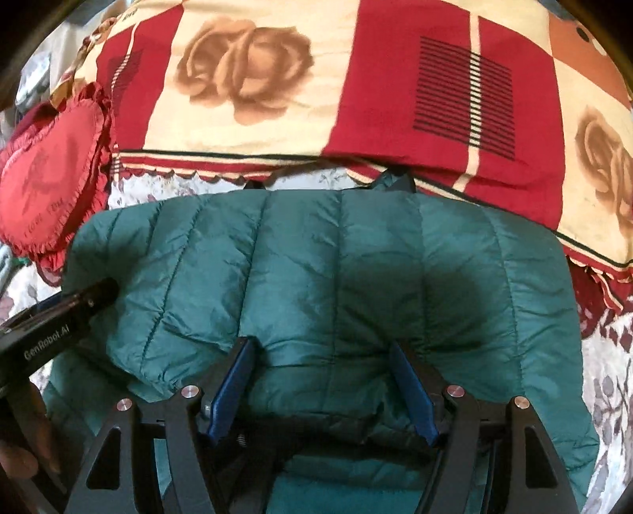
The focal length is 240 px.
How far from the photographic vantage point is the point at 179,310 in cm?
12.2

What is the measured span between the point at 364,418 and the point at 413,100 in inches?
10.44

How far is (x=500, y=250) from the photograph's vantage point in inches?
4.77

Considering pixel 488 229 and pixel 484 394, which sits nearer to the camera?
pixel 484 394

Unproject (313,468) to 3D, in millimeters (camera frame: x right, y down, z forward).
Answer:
(-3, 85, 86)

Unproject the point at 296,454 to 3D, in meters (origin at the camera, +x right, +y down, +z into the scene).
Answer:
(-0.010, 0.079, 0.090)

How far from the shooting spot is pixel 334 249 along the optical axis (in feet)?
0.433

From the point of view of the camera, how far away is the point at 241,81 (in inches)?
8.01

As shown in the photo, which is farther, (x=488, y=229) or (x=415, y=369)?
(x=488, y=229)

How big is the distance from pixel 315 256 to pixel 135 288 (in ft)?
0.411

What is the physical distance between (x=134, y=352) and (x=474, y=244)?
0.709ft

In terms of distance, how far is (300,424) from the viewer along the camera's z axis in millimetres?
94

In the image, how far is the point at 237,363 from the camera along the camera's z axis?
91mm

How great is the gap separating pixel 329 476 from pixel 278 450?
2.6 cm

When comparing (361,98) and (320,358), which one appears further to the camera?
(361,98)

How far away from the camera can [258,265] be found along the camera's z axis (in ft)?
0.433

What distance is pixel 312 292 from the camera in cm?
12.2

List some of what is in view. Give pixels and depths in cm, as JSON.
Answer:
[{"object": "green quilted puffer jacket", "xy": [328, 277], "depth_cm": 12.5}, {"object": "rose-patterned blanket", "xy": [257, 99], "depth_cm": 20.9}]
